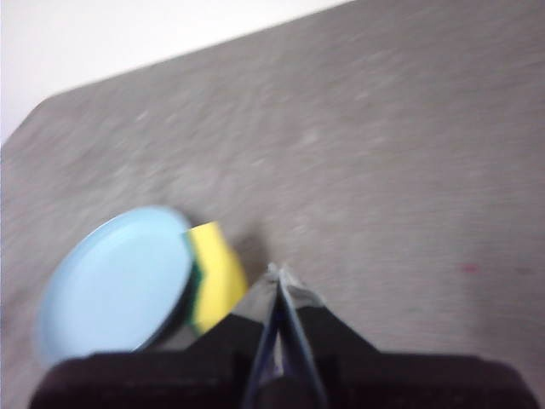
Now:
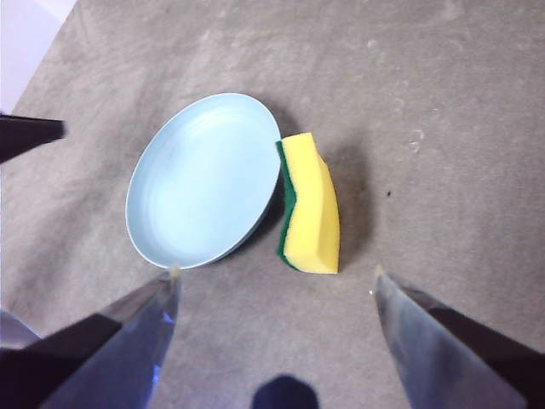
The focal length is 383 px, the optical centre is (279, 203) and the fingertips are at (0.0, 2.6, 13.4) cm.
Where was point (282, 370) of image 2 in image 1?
out of view
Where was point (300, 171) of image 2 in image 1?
[207, 252]
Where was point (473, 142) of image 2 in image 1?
[342, 220]
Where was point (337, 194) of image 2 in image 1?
[244, 274]
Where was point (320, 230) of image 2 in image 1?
[228, 294]
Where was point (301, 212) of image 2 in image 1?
[211, 284]
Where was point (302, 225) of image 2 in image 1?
[211, 294]
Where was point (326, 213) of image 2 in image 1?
[234, 282]
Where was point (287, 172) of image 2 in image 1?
[196, 258]
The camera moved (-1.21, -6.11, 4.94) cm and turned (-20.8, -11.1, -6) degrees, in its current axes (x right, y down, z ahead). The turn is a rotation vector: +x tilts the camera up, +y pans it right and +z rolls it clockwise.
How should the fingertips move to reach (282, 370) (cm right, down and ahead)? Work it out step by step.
In image 1: out of view, so can't triangulate
Estimated depth ≈ 30.9 cm
Right of the camera = (x - centre x) * depth / focal length = (282 - 279) * 30.9 / 383 = 0.2 cm
Down from the camera = (y - centre y) * depth / focal length = (370 - 203) * 30.9 / 383 = 13.5 cm
From the fingertips = (right, down, depth) - fingertips = (0.2, 13.5, 30.9) - (0.0, 2.6, 13.4) = (0.2, 10.9, 17.5) cm
Between the fingers? no
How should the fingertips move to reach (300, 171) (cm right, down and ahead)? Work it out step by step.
In image 1: (207, 252)
Lens distortion: small
With the camera's turn undone = (207, 252) rotated by (20.8, 11.1, 6) degrees = (285, 107)
Shift in y = 107 - 171 = -64 px
Pixels from centre = 107 - 203 = -96 px
Depth = (focal length * move down - pixels from centre * move ahead) / shift = (383 * (-6.11) - (-96) * 4.94) / (-64) = (-2340.13 - (-474.24)) / (-64) = -1865.89 / (-64) = 29.2 cm
Right of the camera = (x - centre x) * depth / focal length = (300 - 279) * 29.2 / 383 = 1.6 cm
Down from the camera = (y - centre y) * depth / focal length = (171 - 203) * 29.2 / 383 = -2.4 cm
From the fingertips = (right, down, depth) - fingertips = (1.6, -2.4, 29.2) - (0.0, 2.6, 13.4) = (1.6, -5.0, 15.8) cm
Between the fingers? no
